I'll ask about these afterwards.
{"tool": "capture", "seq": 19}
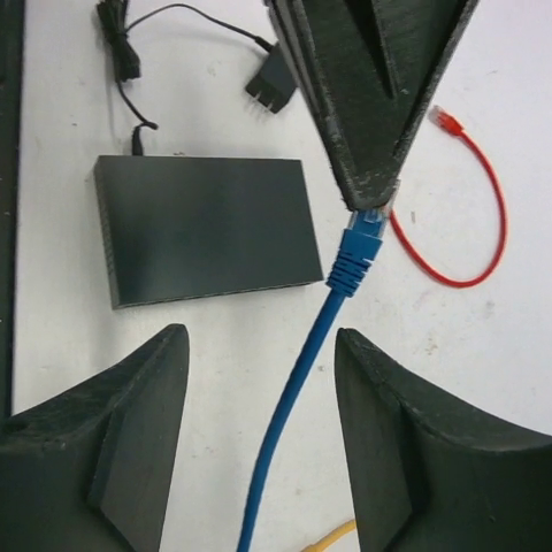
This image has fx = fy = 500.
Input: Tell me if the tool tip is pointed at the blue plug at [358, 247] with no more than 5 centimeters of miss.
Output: yes
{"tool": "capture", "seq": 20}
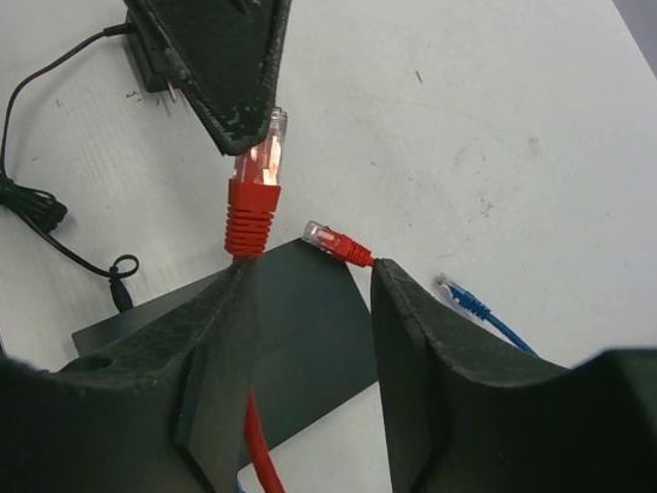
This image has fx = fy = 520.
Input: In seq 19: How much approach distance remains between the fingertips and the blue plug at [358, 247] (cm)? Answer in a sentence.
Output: The along-axis distance from the fingertips to the blue plug at [358, 247] works out to 3.3 centimeters.
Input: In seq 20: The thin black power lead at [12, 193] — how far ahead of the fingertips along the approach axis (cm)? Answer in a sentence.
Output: Along where the gripper points, the separation between its tips and the thin black power lead at [12, 193] is 10.0 centimeters.
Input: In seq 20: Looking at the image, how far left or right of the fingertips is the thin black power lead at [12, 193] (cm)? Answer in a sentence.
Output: Relative to the jaws, the side-to-side position of the thin black power lead at [12, 193] is 16.4 centimeters to the left.
